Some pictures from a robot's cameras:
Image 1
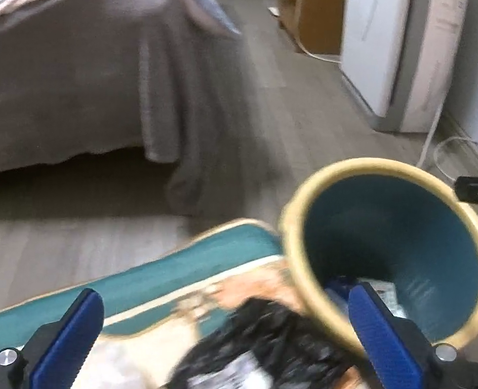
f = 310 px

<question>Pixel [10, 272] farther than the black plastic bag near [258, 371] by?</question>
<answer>0.341 m</answer>
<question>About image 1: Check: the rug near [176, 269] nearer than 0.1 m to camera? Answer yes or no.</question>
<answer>No</answer>
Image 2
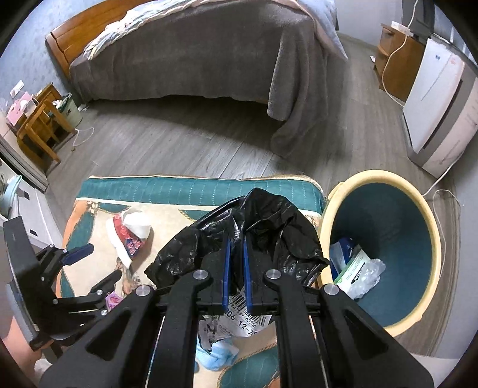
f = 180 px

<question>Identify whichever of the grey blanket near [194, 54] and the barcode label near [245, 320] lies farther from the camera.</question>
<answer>The grey blanket</answer>
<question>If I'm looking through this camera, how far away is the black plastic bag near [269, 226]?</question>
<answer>0.120 m</answer>
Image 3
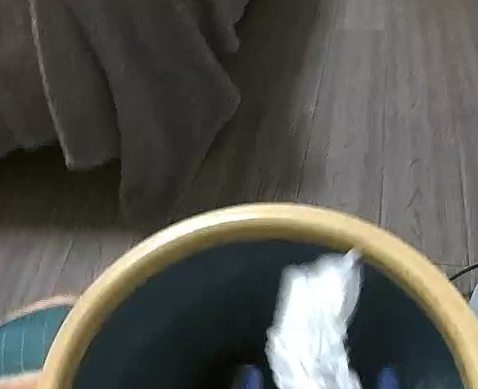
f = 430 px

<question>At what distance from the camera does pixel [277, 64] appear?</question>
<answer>0.859 m</answer>
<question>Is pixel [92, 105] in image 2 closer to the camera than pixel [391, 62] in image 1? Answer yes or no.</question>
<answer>No</answer>
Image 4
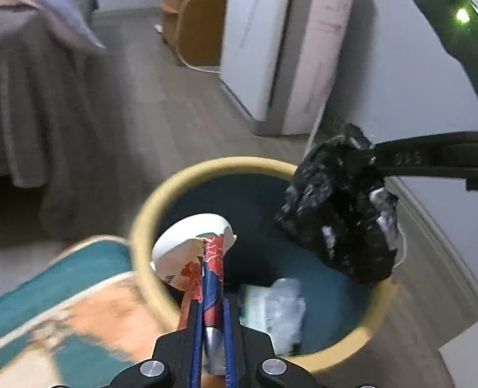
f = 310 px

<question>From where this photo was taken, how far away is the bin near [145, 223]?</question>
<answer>0.278 m</answer>
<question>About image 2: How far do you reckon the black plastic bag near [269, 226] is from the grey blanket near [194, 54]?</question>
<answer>0.607 m</answer>
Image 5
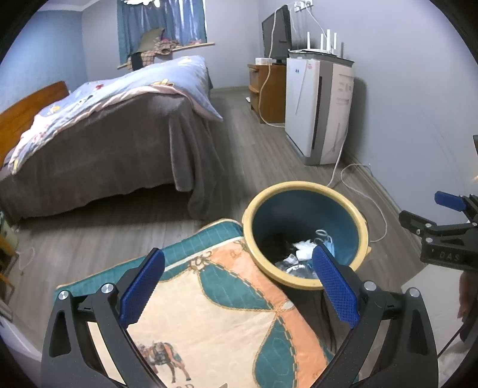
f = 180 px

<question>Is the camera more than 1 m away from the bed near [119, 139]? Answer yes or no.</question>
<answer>No</answer>
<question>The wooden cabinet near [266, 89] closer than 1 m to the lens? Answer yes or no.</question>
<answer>No</answer>
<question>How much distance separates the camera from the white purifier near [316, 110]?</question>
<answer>0.739 m</answer>
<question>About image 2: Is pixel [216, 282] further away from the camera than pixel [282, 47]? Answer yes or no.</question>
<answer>No</answer>
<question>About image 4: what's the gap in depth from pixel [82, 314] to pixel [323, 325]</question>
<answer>0.150 m</answer>
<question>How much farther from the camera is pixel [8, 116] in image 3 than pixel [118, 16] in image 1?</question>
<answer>0.148 m</answer>
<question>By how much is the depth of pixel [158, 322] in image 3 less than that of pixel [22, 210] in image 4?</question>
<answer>0.309 m</answer>
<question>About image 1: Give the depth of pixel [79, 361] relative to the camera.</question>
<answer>0.081 m</answer>
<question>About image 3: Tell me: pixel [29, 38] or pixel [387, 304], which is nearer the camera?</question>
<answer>Pixel [387, 304]</answer>
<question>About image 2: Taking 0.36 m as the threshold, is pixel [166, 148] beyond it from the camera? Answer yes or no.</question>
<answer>Yes</answer>
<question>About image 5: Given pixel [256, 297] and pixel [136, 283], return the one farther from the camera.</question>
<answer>Pixel [256, 297]</answer>
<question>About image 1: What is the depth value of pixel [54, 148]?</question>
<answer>0.584 m</answer>
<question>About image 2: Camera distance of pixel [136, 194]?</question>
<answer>0.295 m</answer>
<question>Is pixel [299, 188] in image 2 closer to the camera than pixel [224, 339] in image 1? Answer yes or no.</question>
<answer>No</answer>
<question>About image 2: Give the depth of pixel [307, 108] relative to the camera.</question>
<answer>0.497 m</answer>
